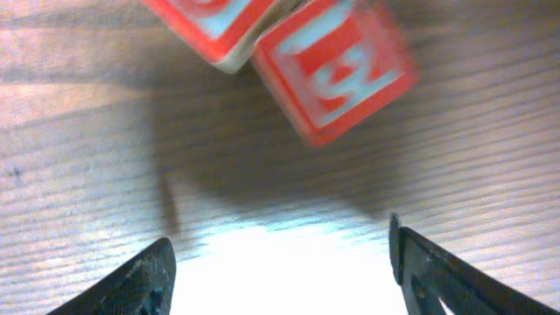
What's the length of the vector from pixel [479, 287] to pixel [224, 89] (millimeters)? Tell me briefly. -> Measured in 3D, the distance from pixel [479, 287] to pixel [224, 89] is 89 mm.
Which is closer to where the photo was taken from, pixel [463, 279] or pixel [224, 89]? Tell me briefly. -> Checking pixel [463, 279] against pixel [224, 89], the one with less depth is pixel [463, 279].
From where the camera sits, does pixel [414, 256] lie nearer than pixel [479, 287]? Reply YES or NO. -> NO
